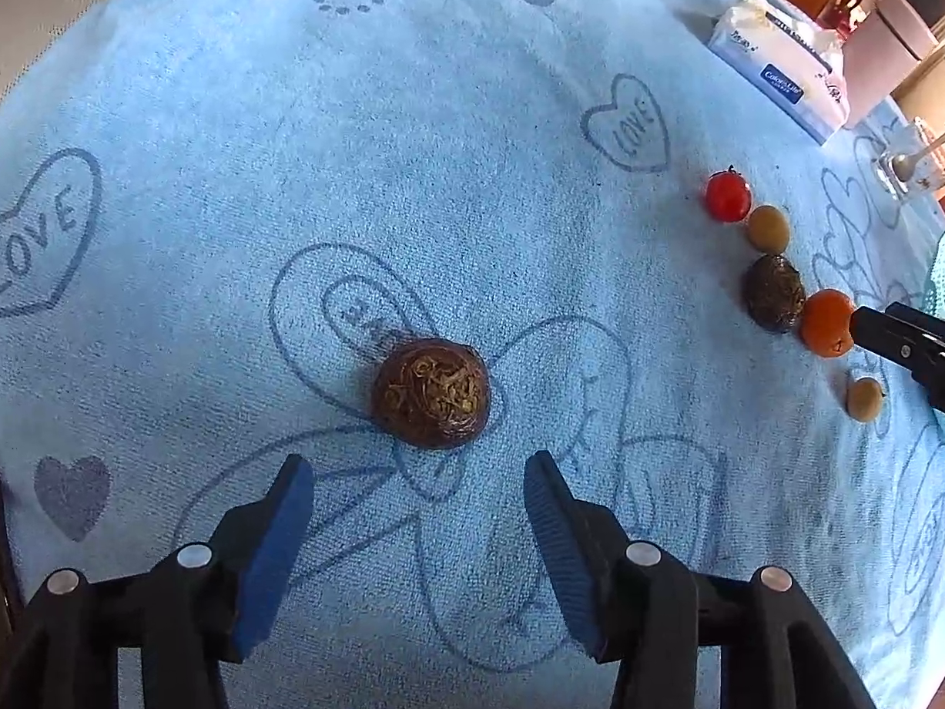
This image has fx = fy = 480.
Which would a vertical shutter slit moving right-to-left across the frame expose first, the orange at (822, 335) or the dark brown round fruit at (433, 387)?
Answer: the orange
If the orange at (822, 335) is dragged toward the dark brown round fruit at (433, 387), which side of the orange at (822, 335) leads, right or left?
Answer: left
